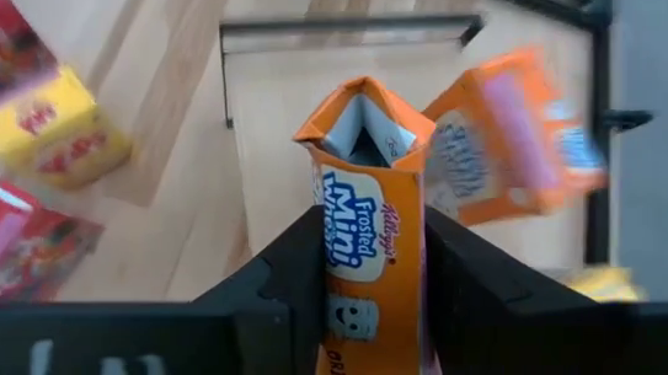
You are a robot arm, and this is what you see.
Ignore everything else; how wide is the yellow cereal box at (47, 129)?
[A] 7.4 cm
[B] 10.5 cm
A
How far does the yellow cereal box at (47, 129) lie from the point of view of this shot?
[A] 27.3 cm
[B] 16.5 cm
A
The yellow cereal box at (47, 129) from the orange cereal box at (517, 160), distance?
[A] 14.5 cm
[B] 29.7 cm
B
